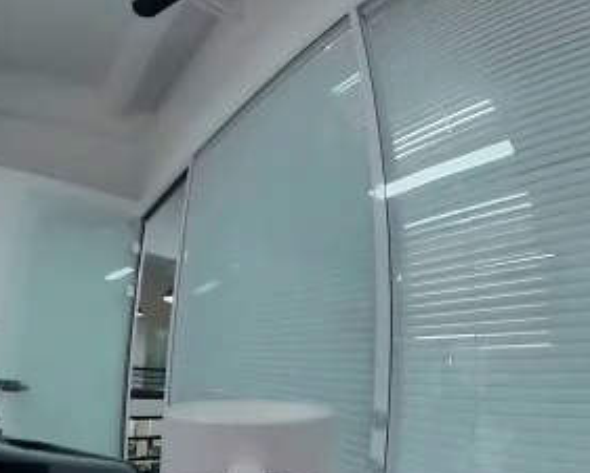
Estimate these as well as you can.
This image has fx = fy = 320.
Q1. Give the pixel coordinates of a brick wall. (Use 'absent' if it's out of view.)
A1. absent

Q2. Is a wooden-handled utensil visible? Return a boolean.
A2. false

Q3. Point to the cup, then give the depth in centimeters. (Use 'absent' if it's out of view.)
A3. x=248, y=440, 9 centimeters

